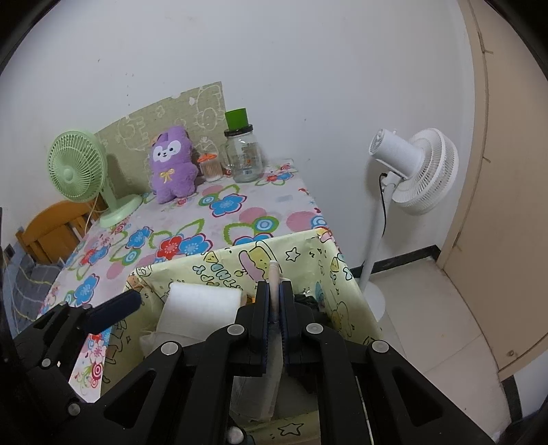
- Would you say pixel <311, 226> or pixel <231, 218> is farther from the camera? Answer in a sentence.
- It's pixel <231, 218>.
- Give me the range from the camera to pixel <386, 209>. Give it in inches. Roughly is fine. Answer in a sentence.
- It's about 24in away.
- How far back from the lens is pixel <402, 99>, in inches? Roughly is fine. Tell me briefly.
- About 20in.
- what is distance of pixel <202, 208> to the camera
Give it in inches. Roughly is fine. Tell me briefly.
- Approximately 18in.
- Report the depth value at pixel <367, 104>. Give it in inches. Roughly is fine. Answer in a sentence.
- I'd estimate 21in.
